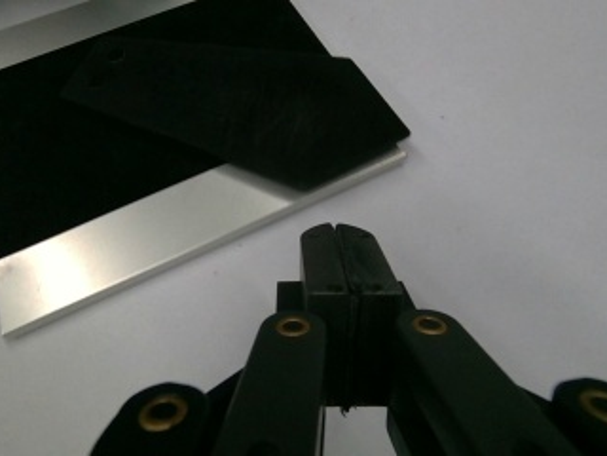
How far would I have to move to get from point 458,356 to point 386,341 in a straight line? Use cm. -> 1.6 centimeters
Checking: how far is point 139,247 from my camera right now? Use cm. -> 15.4 centimeters
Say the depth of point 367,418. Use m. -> 0.116 meters
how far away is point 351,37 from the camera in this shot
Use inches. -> 7.8 inches
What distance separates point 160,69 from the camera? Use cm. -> 18.8 centimeters
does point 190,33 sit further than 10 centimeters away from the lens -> yes
